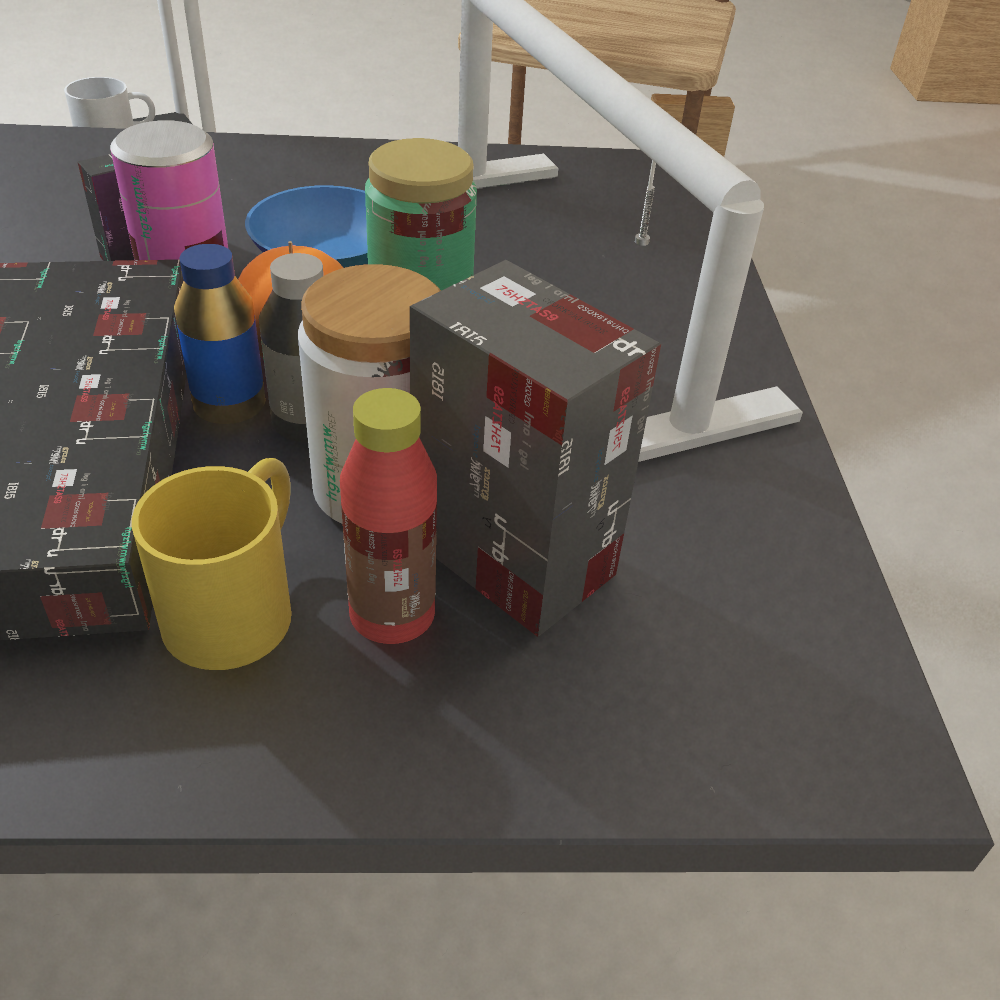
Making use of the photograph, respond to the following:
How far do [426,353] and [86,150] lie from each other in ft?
2.000

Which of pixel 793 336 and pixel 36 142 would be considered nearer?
pixel 36 142

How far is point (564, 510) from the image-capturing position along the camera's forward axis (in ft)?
1.578

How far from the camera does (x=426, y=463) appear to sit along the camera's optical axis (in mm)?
470

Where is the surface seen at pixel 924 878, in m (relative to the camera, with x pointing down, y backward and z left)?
(0.422, -1.128, -0.473)

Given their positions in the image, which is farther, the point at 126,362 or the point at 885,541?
the point at 885,541

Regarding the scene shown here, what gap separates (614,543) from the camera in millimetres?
547

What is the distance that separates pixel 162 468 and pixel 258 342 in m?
0.121

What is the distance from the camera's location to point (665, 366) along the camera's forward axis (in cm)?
72.5

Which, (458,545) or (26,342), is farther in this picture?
(26,342)

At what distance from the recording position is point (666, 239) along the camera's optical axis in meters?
0.862

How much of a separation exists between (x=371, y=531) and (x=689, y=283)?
0.441m

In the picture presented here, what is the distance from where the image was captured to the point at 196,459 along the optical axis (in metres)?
0.625

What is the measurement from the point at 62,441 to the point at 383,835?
0.281 m

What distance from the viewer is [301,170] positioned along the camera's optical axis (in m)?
0.919

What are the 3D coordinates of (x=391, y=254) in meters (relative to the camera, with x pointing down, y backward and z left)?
(-0.165, -0.679, 0.073)

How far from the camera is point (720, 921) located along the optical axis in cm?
107.9
